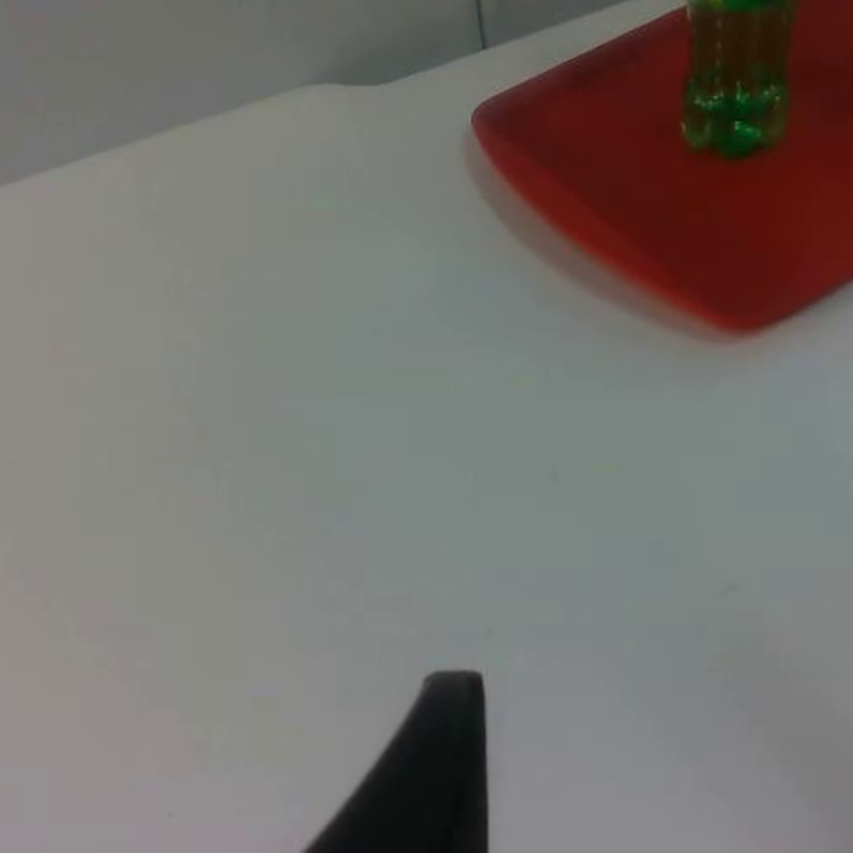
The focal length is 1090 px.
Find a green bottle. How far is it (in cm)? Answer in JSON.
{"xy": [734, 113], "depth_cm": 63.1}
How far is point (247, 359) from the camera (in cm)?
57.7
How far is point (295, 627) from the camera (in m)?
0.467
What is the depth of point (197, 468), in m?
0.530
